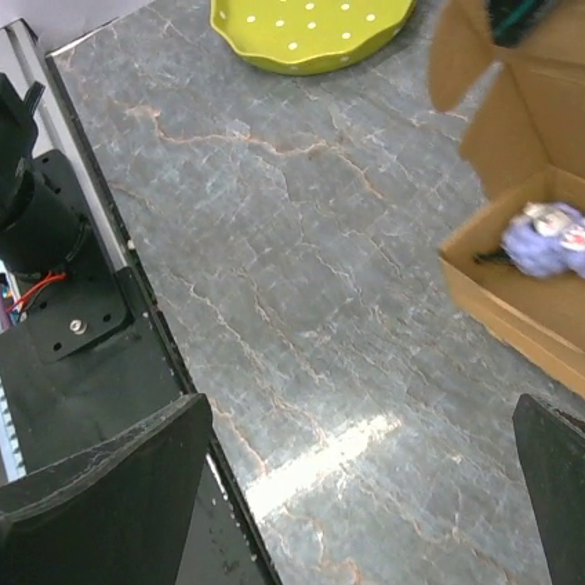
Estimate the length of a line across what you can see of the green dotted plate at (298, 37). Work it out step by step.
Actual size ≈ 15.2 cm
Opposite edges: (222, 37), (393, 37)
Size in the image = 393 - 222 = 171 px
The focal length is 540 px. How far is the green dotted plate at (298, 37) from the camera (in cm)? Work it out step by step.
Distance = focal length * actual size / size in the image = 540 * 15.2 / 171 = 48.0 cm
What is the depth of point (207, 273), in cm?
40.1
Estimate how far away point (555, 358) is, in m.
0.299
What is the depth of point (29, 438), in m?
0.364
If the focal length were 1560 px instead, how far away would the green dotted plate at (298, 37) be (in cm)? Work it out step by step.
Distance = focal length * actual size / size in the image = 1560 * 15.2 / 171 = 138.7 cm
